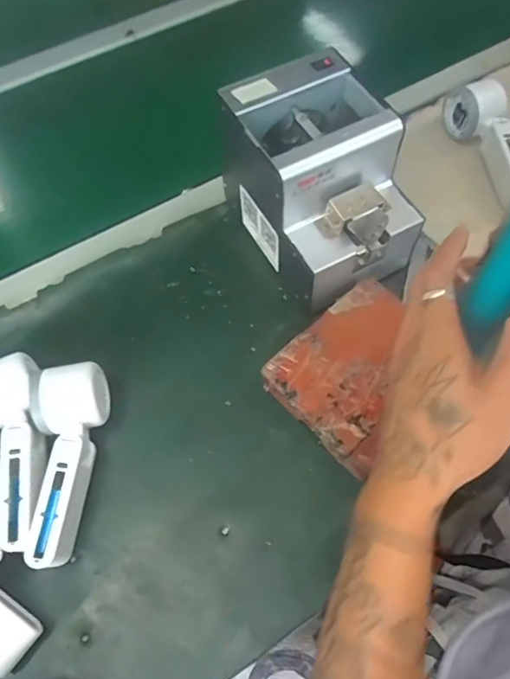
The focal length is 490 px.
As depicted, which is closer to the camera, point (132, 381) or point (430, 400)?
point (430, 400)

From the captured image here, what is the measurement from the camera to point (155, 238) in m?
0.556

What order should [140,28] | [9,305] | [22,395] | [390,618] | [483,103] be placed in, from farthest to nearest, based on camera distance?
[140,28], [483,103], [9,305], [22,395], [390,618]

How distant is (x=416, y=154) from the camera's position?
602mm

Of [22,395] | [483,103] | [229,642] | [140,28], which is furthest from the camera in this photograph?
[140,28]

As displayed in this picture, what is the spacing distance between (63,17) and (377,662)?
1.119 meters

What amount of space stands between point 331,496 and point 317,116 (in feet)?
1.222

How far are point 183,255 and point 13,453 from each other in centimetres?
25.9

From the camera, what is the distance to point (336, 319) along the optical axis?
0.457m

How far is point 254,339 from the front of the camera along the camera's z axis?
50.2 centimetres

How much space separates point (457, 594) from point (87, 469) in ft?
1.378

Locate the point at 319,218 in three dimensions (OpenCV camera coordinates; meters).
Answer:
(0.062, -0.113, 0.460)

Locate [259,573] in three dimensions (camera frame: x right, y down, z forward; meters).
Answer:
(0.004, 0.192, 0.401)

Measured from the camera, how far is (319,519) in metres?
0.417

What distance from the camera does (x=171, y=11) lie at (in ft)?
2.556

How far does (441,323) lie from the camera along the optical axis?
29.2cm

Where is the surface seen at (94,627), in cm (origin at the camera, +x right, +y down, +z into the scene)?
(-12.6, 22.9, 39.3)

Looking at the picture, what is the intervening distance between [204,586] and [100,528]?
0.336ft

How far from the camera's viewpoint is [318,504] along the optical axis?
0.422 meters

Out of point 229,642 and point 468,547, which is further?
point 468,547

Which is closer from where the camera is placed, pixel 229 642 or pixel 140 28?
pixel 229 642

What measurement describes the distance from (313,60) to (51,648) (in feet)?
1.813

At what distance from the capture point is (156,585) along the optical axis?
0.402m
